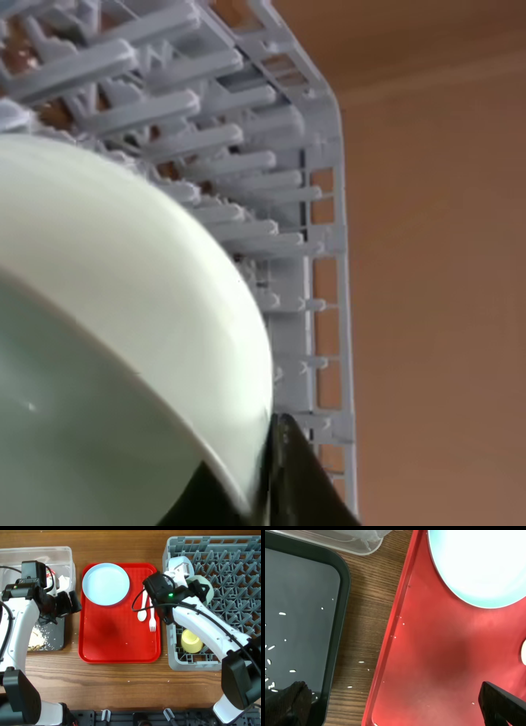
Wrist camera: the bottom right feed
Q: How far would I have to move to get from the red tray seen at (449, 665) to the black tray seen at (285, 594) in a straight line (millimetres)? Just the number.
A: 222
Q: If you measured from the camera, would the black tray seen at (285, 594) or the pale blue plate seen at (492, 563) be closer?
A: black tray
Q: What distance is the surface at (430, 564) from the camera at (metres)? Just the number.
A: 0.209
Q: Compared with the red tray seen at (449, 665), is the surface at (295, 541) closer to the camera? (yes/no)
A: Yes.
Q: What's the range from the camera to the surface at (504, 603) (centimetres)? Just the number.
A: 22.9
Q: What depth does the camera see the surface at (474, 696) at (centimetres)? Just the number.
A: 27.9
